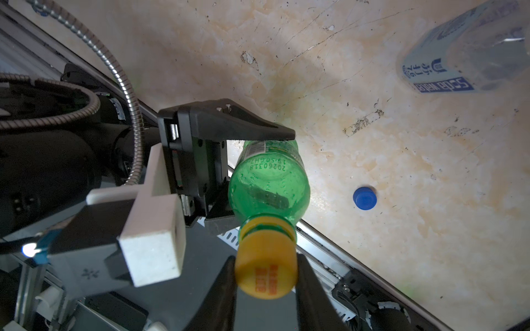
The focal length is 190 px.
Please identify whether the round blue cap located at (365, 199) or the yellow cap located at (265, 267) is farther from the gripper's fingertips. round blue cap
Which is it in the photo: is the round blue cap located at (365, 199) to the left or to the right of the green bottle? right
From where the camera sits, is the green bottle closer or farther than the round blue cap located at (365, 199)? closer
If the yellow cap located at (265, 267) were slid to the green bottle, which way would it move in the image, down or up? up
